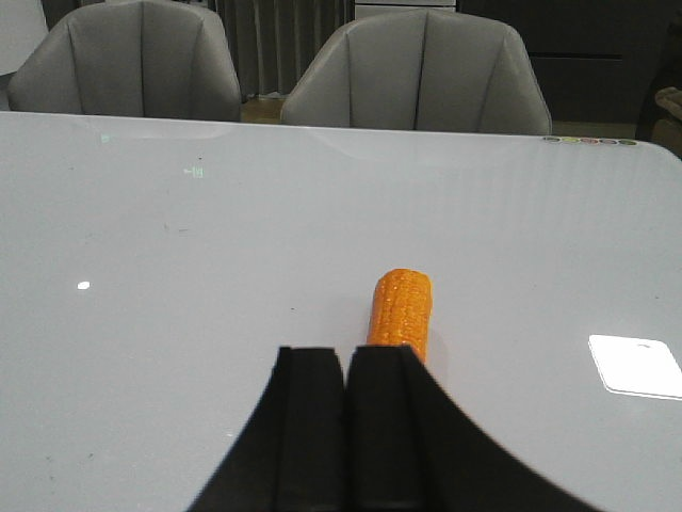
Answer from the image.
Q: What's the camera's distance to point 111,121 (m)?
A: 0.888 meters
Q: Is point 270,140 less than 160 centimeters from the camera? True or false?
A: True
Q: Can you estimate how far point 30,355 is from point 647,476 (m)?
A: 0.399 meters
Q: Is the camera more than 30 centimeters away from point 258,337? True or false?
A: True
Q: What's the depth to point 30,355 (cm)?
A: 37.4 centimeters
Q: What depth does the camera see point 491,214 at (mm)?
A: 584 millimeters
